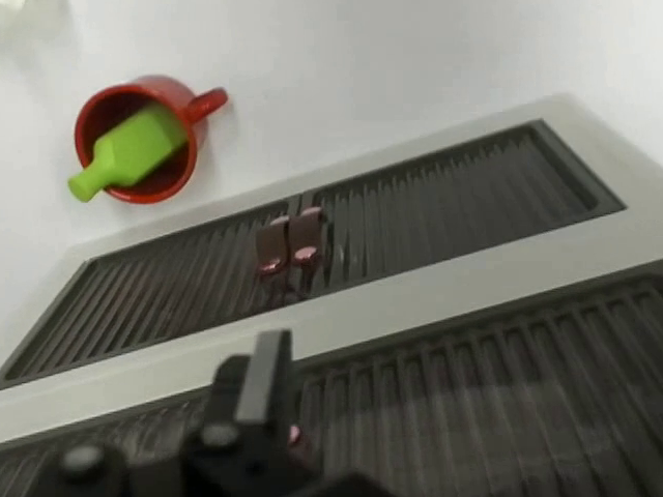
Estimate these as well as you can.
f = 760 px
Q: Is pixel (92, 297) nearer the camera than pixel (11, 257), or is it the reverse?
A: Pixel (92, 297)
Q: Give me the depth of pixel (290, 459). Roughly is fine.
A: 11 cm
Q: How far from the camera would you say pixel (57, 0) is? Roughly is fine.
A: 63 cm
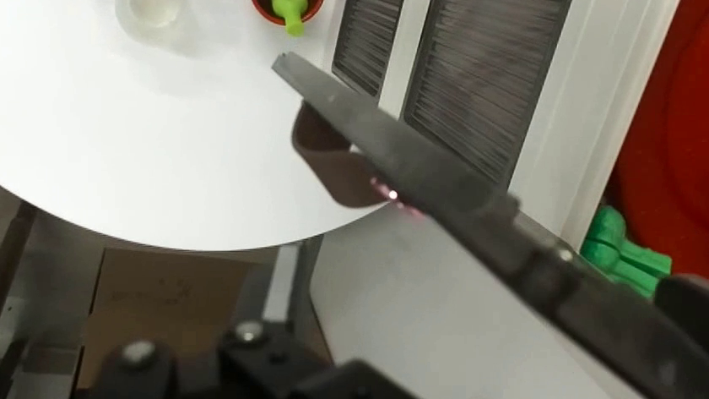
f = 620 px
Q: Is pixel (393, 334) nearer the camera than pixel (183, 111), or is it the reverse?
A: Pixel (183, 111)
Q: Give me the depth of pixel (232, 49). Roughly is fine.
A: 83 cm
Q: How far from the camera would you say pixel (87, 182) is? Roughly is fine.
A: 86 cm
